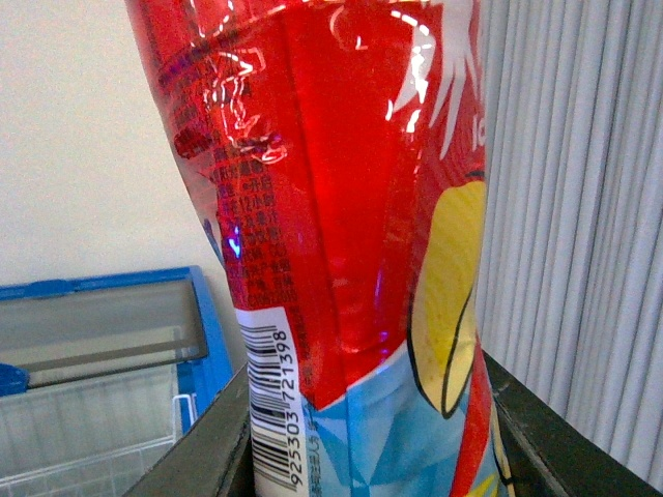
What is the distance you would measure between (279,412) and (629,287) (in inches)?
21.38

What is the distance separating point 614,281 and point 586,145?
176mm

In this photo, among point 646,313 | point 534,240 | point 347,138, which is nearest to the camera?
point 347,138

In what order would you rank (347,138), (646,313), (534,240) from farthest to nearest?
1. (534,240)
2. (646,313)
3. (347,138)

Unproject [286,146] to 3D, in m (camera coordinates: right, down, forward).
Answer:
(-0.007, -0.016, 0.061)

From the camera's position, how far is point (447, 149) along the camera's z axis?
0.214 ft

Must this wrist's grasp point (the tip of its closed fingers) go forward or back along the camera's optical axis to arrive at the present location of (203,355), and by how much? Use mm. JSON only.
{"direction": "forward", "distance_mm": 451}

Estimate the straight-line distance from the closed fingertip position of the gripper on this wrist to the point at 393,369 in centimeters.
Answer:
3.6

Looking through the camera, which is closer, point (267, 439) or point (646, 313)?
point (267, 439)

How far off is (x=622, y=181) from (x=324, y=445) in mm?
552

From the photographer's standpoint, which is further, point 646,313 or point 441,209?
point 646,313

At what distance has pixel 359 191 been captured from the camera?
2.42 inches

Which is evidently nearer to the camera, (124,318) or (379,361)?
(379,361)

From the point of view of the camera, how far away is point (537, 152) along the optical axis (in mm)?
609

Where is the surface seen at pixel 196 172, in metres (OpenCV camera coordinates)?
(-0.022, -0.013, 0.067)

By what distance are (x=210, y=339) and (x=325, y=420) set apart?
55.8 centimetres

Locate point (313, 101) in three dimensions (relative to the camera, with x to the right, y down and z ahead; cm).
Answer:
(-0.3, -2.2, 6.0)

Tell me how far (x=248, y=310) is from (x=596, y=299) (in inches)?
23.11

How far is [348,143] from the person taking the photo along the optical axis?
61mm

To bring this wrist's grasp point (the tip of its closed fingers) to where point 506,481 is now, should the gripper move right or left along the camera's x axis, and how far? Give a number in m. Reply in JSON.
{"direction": "right", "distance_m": 0.023}

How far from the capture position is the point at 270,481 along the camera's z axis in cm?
6.9

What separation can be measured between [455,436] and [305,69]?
2.52 inches

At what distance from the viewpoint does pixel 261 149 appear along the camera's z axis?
6.1cm

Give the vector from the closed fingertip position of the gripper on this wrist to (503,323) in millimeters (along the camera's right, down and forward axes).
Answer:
(293, 100, 618)

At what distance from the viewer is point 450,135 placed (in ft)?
0.21

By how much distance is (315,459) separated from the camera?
6.6cm

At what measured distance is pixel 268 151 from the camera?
2.40 inches
